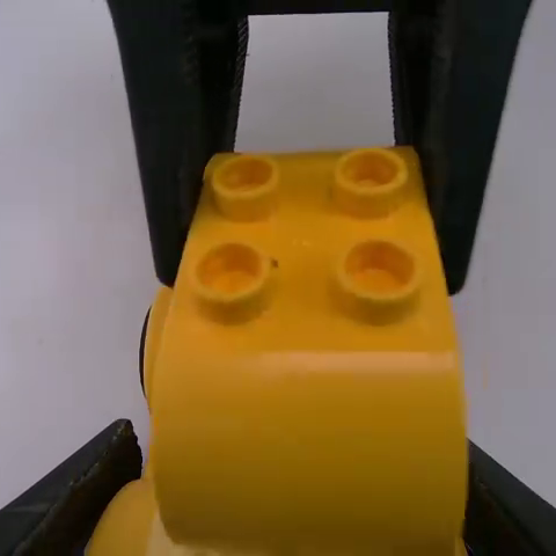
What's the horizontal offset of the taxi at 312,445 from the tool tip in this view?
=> 0.4 cm to the right
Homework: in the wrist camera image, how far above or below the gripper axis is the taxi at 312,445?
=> 3.7 cm up
